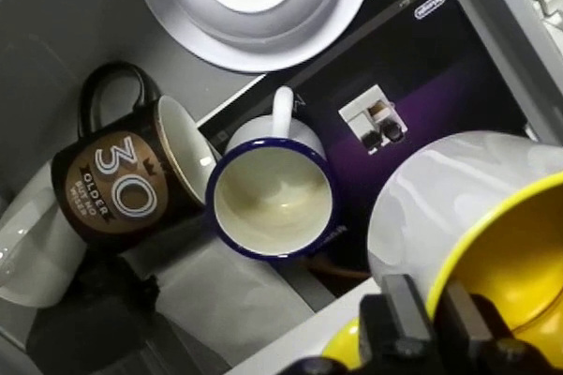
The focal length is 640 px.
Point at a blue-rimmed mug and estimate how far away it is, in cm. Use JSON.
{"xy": [272, 198], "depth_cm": 52.2}
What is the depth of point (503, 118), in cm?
49.1
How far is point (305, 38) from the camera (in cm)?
46.2
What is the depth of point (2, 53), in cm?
46.9
